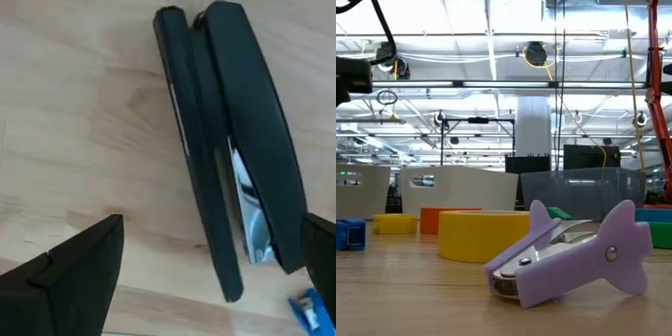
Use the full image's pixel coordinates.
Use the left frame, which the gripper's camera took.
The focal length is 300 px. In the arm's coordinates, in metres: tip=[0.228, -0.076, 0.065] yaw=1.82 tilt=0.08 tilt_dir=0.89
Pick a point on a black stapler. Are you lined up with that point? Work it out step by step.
Black stapler: pixel (231, 148)
Going straight down, the gripper lands at: (196, 168)
Error right in the picture ≈ 0.017 m
Error up in the picture ≈ 0.010 m
Picture right, in the arm's axes = (cos(yaw), sin(yaw)) = (cos(1.82), sin(1.82)) = (-0.247, 0.969)
Picture up, in the arm's axes = (-sin(yaw), cos(yaw)) = (-0.969, -0.247)
Move = error right × picture right + error up × picture up = 0.017 × (-0.247, 0.969) + 0.010 × (-0.969, -0.247) = (-0.014, 0.014) m
Goal = tip + move = (0.228, -0.076) + (-0.014, 0.014) = (0.214, -0.062) m
Length of the move = √((-0.014)² + 0.014²) = 0.01980 m
Lined up (within 0.02 m)? 0.01980 < 0.02, so yes
